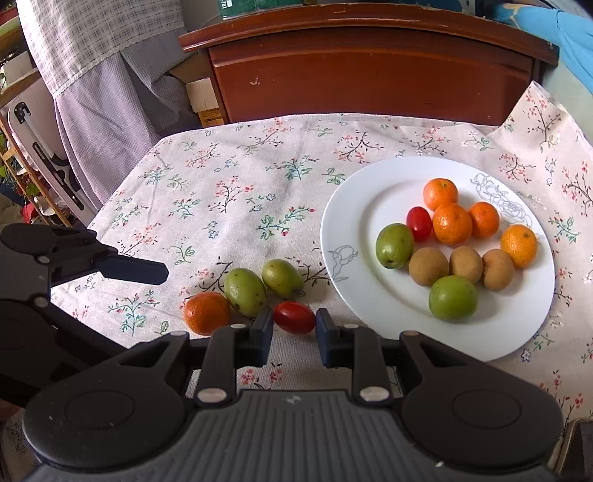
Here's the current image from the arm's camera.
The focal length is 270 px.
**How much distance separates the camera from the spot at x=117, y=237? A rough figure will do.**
28 centimeters

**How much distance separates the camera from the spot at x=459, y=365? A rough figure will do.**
7 centimeters

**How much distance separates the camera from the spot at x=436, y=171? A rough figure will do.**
24 centimeters

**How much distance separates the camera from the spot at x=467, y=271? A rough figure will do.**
15 centimeters

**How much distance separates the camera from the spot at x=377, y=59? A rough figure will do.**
26 centimeters

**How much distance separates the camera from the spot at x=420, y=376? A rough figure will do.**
6 centimeters

